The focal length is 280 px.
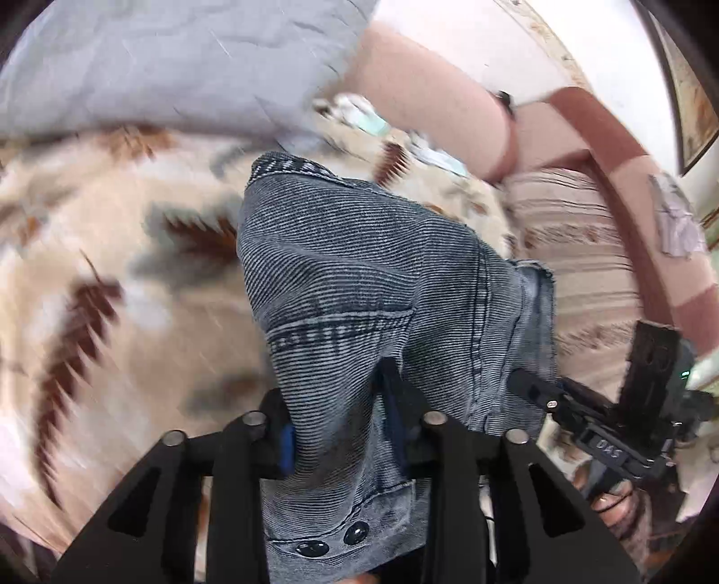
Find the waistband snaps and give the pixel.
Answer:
[356, 533]

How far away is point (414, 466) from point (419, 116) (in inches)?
25.26

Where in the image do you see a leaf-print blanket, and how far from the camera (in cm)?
(113,252), 19.0 cm

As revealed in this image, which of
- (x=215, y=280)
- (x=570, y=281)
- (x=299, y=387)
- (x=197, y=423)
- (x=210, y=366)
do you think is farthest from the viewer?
(x=570, y=281)

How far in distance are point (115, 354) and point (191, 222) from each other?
0.150 meters

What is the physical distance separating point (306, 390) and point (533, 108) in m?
1.117

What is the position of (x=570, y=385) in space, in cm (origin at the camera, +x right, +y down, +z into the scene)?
(19.7, 8.0, 17.3)

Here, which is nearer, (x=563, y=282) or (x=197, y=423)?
(x=197, y=423)

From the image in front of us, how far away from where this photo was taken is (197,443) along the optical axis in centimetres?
6.6

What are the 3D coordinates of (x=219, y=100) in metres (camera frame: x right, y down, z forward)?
(-0.151, -0.233, 0.247)

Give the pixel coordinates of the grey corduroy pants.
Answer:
[369, 279]

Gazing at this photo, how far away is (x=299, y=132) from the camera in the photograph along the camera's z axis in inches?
13.12

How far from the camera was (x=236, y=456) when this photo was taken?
0.197 ft

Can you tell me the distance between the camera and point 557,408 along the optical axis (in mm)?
136

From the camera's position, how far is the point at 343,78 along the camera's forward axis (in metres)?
0.418

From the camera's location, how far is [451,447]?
6.2 centimetres

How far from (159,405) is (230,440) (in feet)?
0.499

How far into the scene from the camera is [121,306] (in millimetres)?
178

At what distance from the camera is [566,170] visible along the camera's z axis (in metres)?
0.549

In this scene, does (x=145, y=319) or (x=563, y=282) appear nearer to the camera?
(x=145, y=319)
